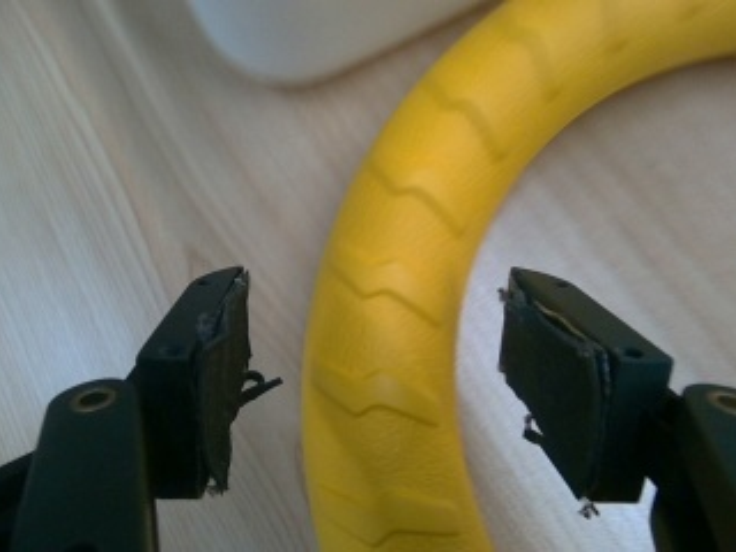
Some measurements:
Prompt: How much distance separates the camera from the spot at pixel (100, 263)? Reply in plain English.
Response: It's 6.6 inches away.

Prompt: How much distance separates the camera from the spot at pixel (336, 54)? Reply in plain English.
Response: It's 6.4 inches away.

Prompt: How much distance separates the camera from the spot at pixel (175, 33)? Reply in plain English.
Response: It's 7.4 inches away.

